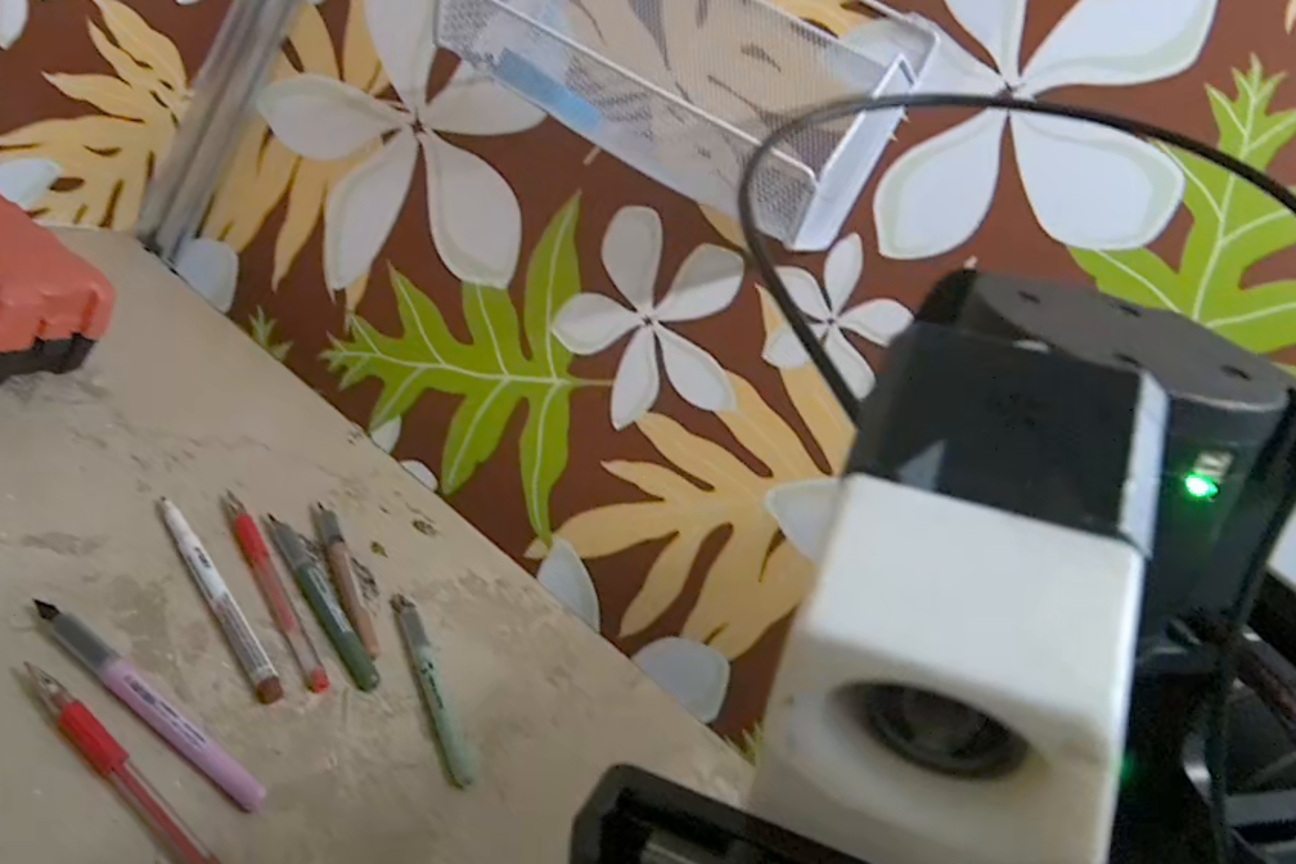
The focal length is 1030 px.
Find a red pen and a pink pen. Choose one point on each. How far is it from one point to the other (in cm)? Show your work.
Red pen: at (250, 535), depth ≈ 54.6 cm
Pink pen: at (75, 636), depth ≈ 41.8 cm
Offset in the image plane ≈ 3.9 cm
Depth offset = 54.6 - 41.8 = 12.8 cm
Total distance = √(offset in the image plane² + depth offset²) = √(3.9² + 12.8²) = 13.4 cm
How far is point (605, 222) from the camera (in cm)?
74.3
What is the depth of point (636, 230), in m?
0.73
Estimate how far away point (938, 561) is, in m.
0.10
